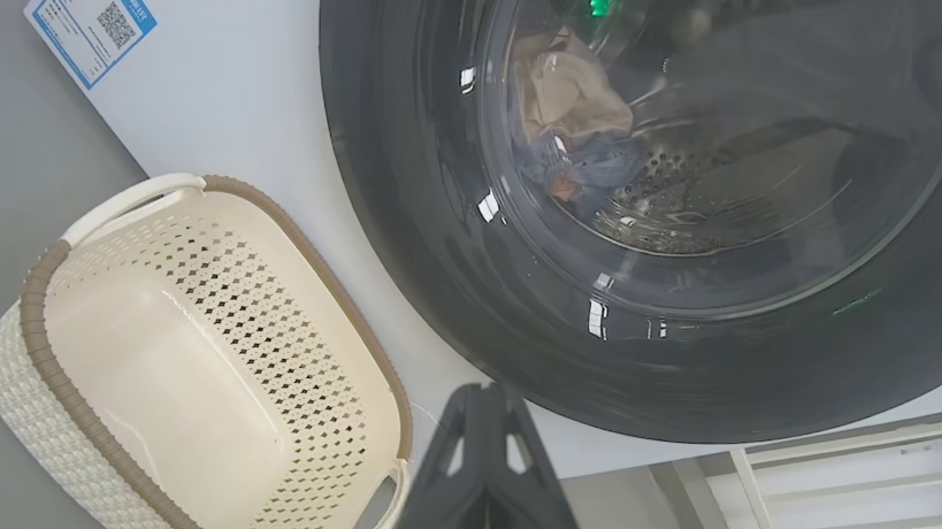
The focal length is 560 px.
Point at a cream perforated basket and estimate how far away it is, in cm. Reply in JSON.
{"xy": [192, 382], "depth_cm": 48.5}
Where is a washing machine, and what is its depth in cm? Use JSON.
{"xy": [749, 169], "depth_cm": 37.2}
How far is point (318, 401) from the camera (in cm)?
52.3
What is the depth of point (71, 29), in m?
0.414
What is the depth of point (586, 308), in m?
0.415
